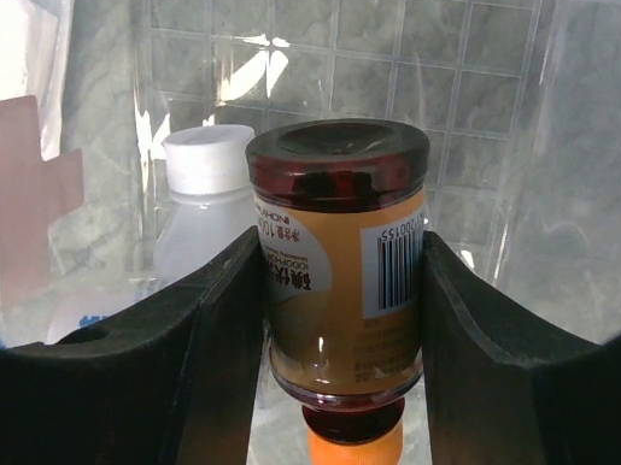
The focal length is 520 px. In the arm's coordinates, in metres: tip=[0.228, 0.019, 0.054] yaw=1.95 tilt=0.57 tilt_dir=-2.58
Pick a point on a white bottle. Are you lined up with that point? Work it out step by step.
White bottle: at (204, 151)
Spot straight below the gripper: (345, 239)
Offset right in the picture ≈ -0.043 m
Offset up in the picture ≈ 0.022 m
Picture right, in the arm's axes = (cos(yaw), sin(yaw)) = (cos(1.95), sin(1.95)) = (-0.370, 0.929)
Picture up, in the arm's axes = (-sin(yaw), cos(yaw)) = (-0.929, -0.370)
Move = offset right * picture right + offset up * picture up = -0.043 * (-0.370, 0.929) + 0.022 * (-0.929, -0.370) = (-0.005, -0.048) m
Target = tip + move = (0.228, 0.019) + (-0.005, -0.048) = (0.223, -0.029) m
Distance to move = sqrt((-0.005)^2 + (-0.048)^2) = 0.048 m
Lined up (within 0.02 m)? 0.048 >= 0.02, so no
